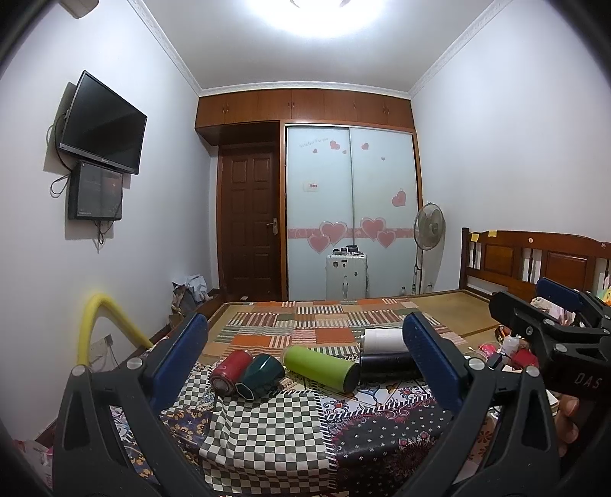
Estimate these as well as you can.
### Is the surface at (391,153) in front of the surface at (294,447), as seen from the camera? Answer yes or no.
No.

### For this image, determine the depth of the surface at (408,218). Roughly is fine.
Approximately 2.4m.

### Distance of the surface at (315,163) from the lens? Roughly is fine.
Approximately 2.4m.

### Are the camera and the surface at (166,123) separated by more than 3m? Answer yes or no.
No.

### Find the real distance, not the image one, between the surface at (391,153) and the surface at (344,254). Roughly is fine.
Approximately 1.3m.

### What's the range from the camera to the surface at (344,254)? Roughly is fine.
Approximately 2.1m.

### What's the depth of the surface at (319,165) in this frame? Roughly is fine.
Approximately 2.4m.

